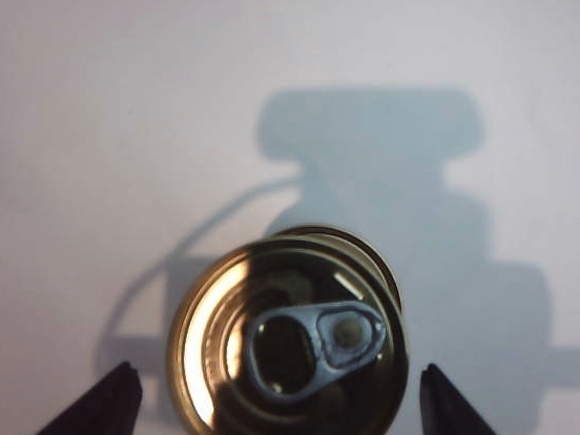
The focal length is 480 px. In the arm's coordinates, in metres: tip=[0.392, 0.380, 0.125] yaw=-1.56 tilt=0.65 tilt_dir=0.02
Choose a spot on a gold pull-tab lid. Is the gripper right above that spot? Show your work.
Gold pull-tab lid: pixel (291, 349)
Where the gripper would land: (288, 367)
Error right in the picture ≈ 0.000 m
Error up in the picture ≈ 0.004 m
Picture right, in the arm's axes = (cos(yaw), sin(yaw)) = (cos(-1.56), sin(-1.56)) = (0.011, -1.000)
Picture up, in the arm's axes = (-sin(yaw), cos(yaw)) = (1.000, 0.011)
Move = error right × picture right + error up × picture up = 0.000 × (0.011, -1.000) + 0.004 × (1.000, 0.011) = (0.004, 0.000) m
Target = tip + move = (0.392, 0.380) + (0.004, 0.000) = (0.396, 0.380) m
Distance to move = √(0.004² + 0.000²) = 0.004 m
Lined up (within 0.02 m)? 0.004 < 0.02, so yes
